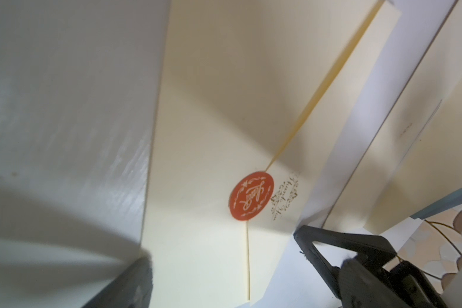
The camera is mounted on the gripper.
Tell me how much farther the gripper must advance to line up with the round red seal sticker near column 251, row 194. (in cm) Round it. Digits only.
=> 3
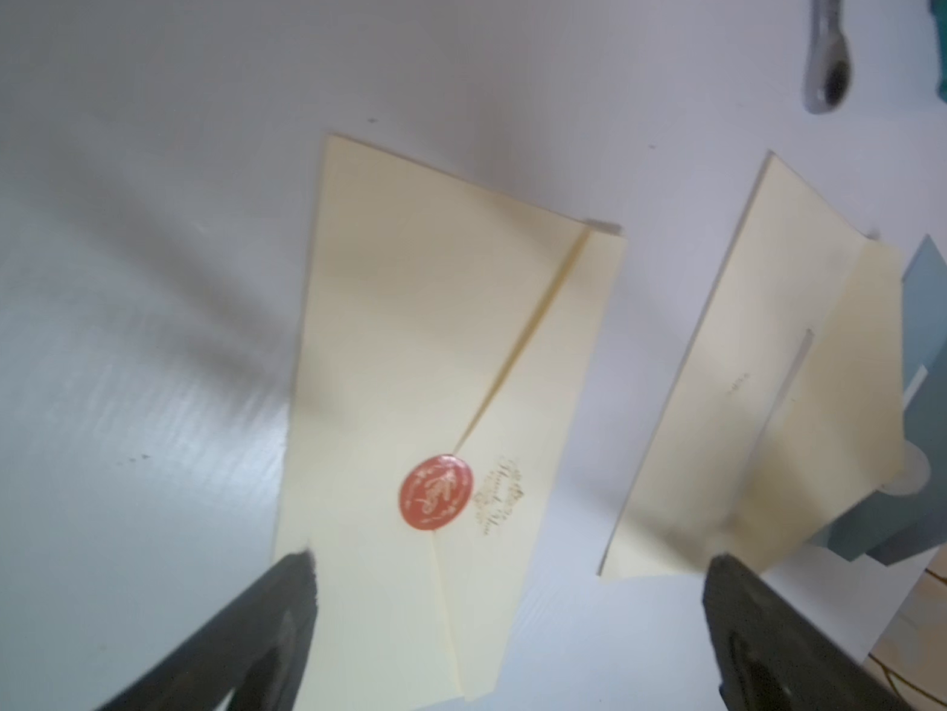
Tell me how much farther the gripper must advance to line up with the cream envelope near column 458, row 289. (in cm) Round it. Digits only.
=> 7
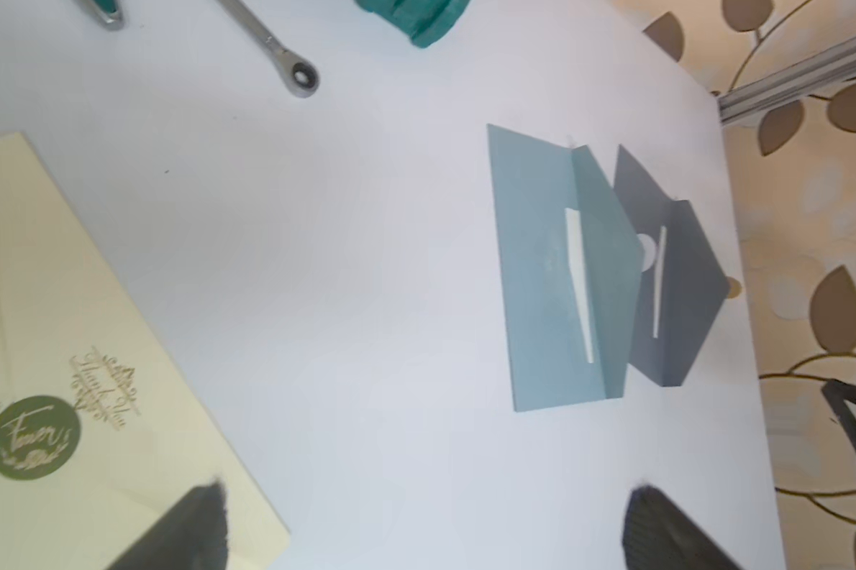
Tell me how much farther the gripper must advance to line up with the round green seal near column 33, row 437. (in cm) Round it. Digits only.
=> 8
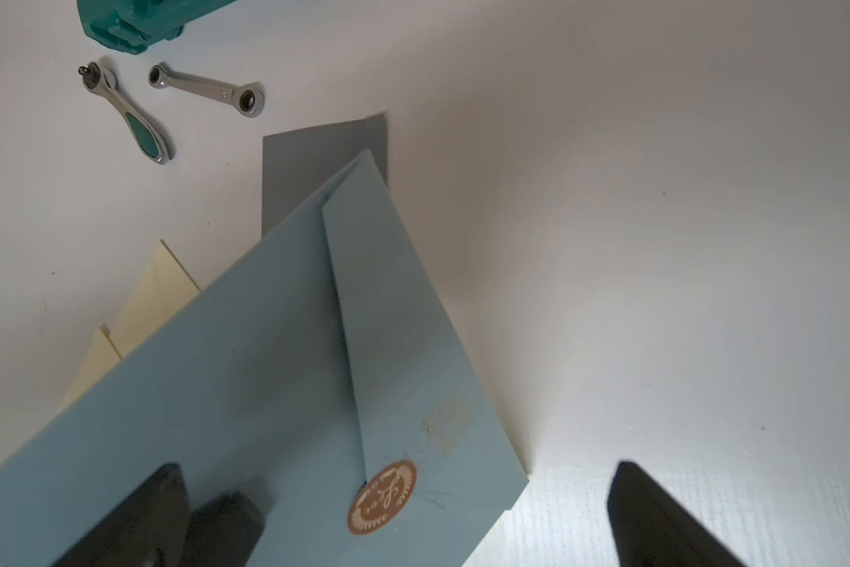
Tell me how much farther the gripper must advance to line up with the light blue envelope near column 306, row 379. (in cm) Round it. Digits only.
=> 4
